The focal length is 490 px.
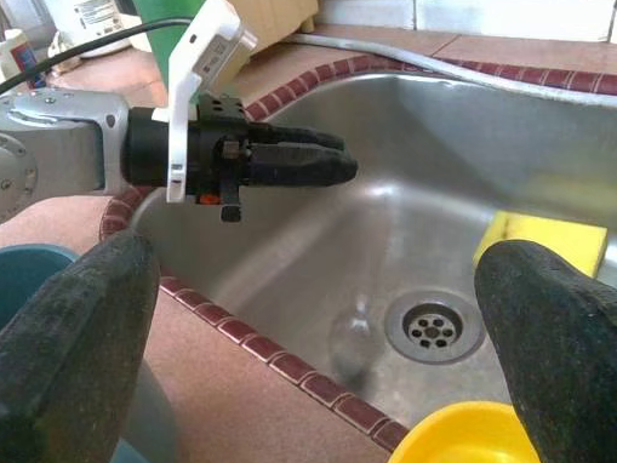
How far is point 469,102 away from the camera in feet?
1.461

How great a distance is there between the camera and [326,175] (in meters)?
0.309

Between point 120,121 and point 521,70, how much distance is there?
332 millimetres

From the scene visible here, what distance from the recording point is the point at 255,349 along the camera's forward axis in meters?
0.236

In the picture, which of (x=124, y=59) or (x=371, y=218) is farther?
(x=124, y=59)

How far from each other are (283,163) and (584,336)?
238 millimetres

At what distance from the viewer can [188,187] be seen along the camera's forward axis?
279 mm

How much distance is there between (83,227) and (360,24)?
15.98 inches

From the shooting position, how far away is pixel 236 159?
0.916ft

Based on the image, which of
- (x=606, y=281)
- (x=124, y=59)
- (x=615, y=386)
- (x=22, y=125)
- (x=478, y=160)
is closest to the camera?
(x=615, y=386)

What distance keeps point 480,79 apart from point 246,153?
248 mm

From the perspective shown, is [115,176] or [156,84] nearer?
[115,176]

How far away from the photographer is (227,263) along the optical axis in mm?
473

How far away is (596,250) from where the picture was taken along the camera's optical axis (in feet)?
1.363

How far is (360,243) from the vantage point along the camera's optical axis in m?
0.527

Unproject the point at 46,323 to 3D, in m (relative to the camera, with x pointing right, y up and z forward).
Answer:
(-0.035, -0.012, 0.064)

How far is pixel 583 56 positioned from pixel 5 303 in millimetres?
454

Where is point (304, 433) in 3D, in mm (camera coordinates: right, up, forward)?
(-2, -82, 198)

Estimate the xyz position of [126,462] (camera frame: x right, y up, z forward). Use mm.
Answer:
(-45, -57, 119)

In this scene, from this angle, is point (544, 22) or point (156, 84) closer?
point (544, 22)

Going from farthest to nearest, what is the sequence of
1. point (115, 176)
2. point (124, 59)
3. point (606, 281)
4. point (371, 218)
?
1. point (124, 59)
2. point (371, 218)
3. point (606, 281)
4. point (115, 176)

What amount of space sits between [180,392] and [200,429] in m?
0.024

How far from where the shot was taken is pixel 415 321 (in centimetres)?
44.1
